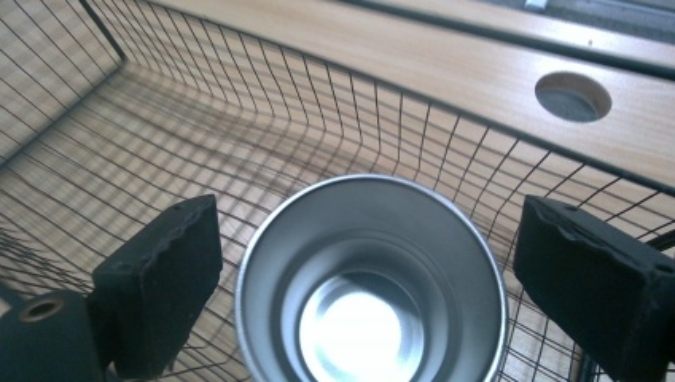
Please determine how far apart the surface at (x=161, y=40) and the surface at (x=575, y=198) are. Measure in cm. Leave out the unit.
34.1

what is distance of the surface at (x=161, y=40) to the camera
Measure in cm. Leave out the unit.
30.3

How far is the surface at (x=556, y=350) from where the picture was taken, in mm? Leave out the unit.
165

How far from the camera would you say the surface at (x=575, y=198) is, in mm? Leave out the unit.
204

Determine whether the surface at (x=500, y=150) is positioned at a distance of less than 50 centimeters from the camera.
Yep.

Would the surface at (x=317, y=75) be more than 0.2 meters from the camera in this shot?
Yep.

